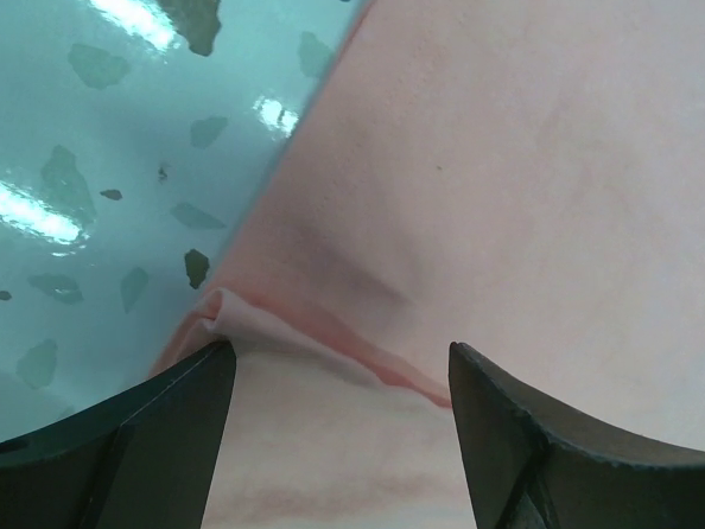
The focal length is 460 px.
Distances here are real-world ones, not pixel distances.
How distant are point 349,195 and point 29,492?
11.3 cm

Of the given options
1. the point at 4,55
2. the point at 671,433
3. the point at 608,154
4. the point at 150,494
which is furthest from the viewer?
the point at 671,433

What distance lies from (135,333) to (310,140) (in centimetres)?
8.1

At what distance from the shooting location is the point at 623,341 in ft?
0.69

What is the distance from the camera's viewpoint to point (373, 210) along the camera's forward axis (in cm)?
15.4

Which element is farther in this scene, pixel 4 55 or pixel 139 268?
pixel 139 268

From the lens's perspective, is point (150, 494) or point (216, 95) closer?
point (150, 494)

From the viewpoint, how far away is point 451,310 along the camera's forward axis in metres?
0.18

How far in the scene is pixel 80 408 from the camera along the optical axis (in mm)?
147

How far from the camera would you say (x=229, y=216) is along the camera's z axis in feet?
0.46

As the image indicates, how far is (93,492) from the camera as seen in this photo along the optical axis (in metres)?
0.07

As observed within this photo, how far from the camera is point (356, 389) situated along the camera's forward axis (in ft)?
0.58

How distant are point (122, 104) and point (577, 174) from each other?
0.506ft

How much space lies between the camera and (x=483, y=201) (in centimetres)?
16.5

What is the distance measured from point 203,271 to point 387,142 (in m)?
0.07

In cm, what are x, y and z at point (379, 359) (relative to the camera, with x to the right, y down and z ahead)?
(1.0, 3.6, 17.5)

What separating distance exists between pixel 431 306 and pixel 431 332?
0.037 ft

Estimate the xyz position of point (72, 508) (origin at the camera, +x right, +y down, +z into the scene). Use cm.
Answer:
(-4.0, 3.5, 6.6)

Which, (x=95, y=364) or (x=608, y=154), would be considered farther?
(x=608, y=154)

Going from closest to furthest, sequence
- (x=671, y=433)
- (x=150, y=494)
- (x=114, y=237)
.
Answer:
(x=150, y=494)
(x=114, y=237)
(x=671, y=433)

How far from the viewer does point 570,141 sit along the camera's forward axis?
6.59 inches

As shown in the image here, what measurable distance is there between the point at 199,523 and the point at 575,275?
0.533 feet

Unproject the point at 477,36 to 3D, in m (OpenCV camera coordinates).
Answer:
(0.039, -0.072, 0.145)
